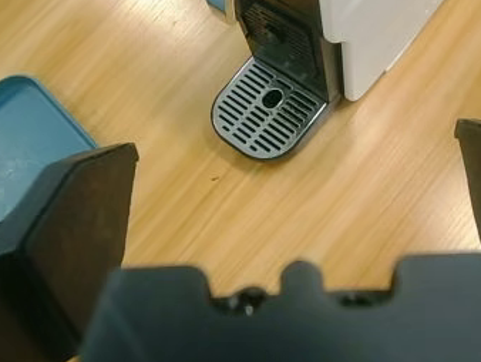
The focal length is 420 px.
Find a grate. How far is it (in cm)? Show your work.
Pixel: (265, 111)
Edges: (236, 149), (289, 78)
Apparent size = sqrt((289 - 236)^2 + (149 - 78)^2) = 89 px
Actual size: about 7.5 cm
Depth = focal length * actual size / apparent size = 420 * 7.5 / 89 = 35.4 cm
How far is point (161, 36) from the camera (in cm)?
42.1
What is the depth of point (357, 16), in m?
0.262
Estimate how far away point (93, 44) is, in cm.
42.9
